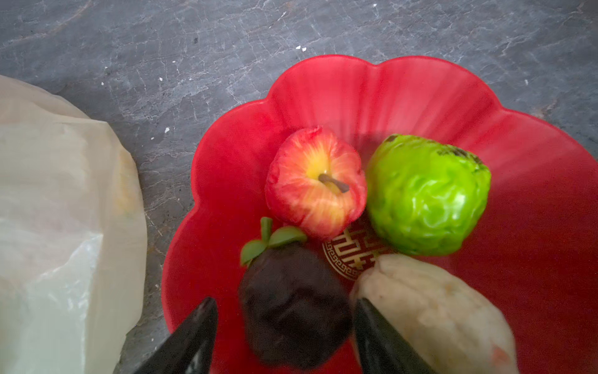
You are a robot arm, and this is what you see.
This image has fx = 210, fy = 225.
**Looking at the red apple at column 316, row 190, how wide is it?
(A) 10.8 cm
(B) 6.0 cm**
B

**From the camera, how far is the green bumpy fruit at column 428, row 181?
(A) 35.8 cm
(B) 11.4 cm
(C) 6.5 cm
(D) 20.2 cm**
B

